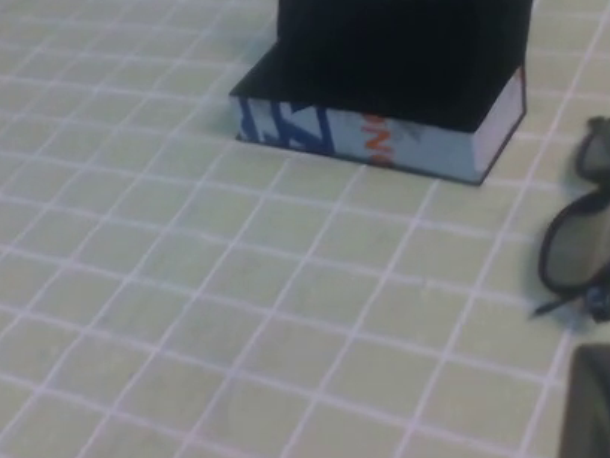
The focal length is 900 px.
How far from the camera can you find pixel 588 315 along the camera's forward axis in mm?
416

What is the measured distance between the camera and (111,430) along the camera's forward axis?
434 mm

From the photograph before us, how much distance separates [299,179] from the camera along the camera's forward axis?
0.536 m

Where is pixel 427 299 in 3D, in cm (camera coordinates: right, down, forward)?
(6.0, 3.5, 44.7)

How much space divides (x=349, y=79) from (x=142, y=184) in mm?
147

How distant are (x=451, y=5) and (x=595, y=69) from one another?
10.0 cm

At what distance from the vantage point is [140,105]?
0.640 m

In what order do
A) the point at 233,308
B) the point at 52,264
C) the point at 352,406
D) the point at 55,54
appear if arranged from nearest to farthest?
the point at 352,406 < the point at 233,308 < the point at 52,264 < the point at 55,54

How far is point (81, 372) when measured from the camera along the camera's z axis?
467mm

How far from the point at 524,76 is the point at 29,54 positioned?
0.418 meters

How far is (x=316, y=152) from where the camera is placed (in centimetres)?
55.0

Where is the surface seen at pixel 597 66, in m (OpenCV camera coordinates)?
(0.171, -0.095, 0.538)

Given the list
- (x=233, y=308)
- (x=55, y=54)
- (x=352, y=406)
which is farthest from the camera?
(x=55, y=54)

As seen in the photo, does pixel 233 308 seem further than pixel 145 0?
No

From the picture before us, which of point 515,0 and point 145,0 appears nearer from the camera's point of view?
point 515,0

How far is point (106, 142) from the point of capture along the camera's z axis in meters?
0.617

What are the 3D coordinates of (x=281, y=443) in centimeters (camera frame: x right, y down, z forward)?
(-1.1, 9.7, 40.5)

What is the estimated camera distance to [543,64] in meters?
0.551

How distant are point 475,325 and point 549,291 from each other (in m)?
0.039

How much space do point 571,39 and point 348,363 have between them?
0.264m

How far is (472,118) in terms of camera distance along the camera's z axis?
0.484 meters

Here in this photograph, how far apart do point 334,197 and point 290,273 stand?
0.060m

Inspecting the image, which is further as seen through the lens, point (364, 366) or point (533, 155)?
point (533, 155)
